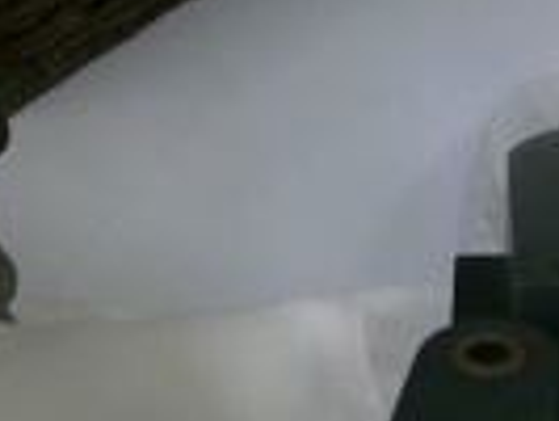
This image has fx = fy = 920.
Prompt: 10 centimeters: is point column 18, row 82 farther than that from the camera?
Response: Yes.

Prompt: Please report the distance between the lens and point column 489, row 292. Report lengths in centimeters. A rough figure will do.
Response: About 9 centimeters.

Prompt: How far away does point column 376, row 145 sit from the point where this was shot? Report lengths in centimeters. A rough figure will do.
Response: About 28 centimeters.

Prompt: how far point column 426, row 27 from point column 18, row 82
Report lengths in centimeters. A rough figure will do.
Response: About 13 centimeters.

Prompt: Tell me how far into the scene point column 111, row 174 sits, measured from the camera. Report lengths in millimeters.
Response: About 306 millimeters.

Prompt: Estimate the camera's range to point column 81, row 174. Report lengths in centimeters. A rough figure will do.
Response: About 31 centimeters.

